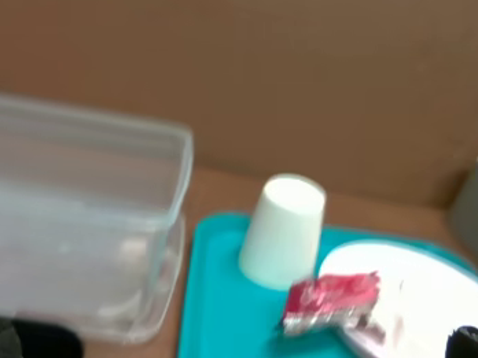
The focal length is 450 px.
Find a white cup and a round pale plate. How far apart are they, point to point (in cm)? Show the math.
White cup: pixel (280, 246), depth ≈ 39.6 cm
Round pale plate: pixel (445, 301), depth ≈ 42.3 cm
Offset across the image ≈ 17.0 cm
Depth offset = 42.3 - 39.6 = 2.7 cm
Straight-line distance = sqrt(offset across the image^2 + depth offset^2) = sqrt(17.0^2 + 2.7^2) = 17.2 cm
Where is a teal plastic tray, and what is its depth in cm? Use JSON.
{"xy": [228, 340], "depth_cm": 34.0}
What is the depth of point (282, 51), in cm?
56.1
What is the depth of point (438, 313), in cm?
40.7
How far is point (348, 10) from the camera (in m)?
0.54
